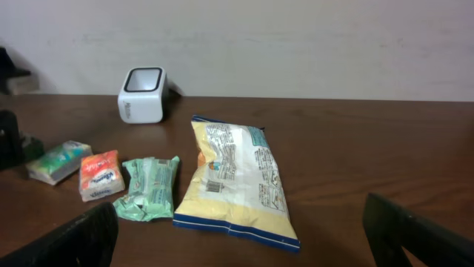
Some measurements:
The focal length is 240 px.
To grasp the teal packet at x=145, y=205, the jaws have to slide left.
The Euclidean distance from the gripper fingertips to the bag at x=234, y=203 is 0.154 metres.
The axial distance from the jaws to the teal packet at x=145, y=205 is 0.144 metres.
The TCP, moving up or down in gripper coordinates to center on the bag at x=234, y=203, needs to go 0.096 metres down.
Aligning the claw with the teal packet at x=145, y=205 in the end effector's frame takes 0.104 metres to the left and 0.119 metres down.
